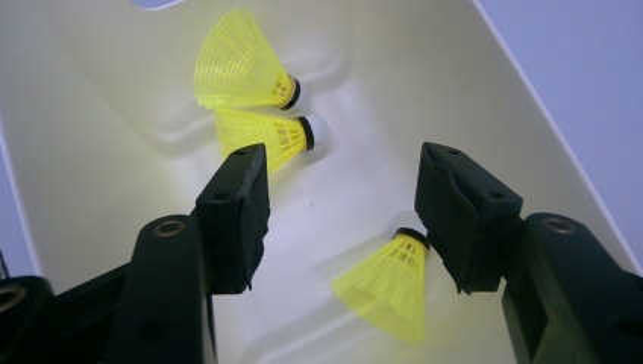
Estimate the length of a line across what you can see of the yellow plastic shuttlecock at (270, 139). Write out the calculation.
Real size ~ 3.5 cm
Edge pixels: (268, 167), (272, 117)
Apparent size = sqrt((272 - 268)**2 + (167 - 117)**2) = 50 px
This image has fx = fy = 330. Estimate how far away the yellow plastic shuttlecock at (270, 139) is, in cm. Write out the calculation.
Depth = focal length * real size / apparent size = 330 * 3.5 / 50 = 23.1 cm
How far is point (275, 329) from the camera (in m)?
0.238
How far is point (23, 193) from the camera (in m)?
0.111
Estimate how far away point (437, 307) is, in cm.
24.5
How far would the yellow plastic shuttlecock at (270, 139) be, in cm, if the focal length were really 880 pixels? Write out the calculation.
Depth = focal length * real size / apparent size = 880 * 3.5 / 50 = 61.6 cm
